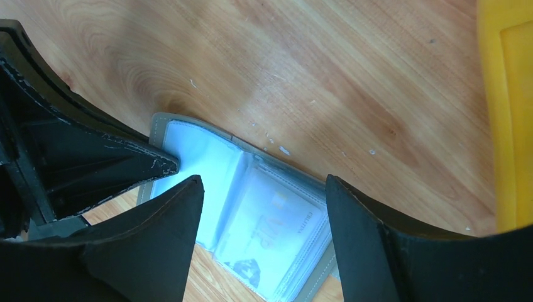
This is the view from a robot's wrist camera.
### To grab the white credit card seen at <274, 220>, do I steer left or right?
right

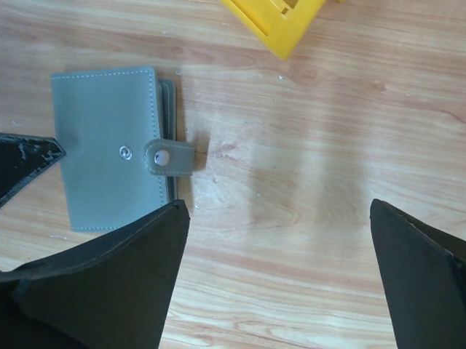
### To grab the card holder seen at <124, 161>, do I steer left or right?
left

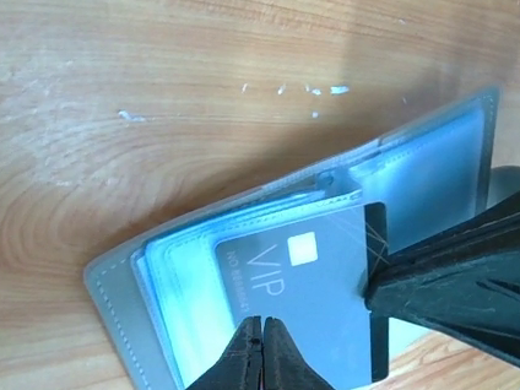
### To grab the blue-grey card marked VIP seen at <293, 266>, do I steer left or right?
right

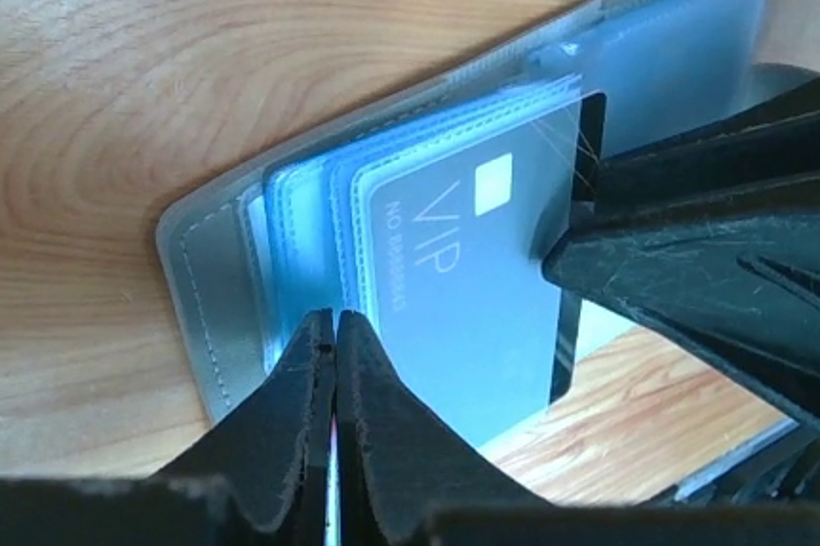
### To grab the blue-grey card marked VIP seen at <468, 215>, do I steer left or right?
right

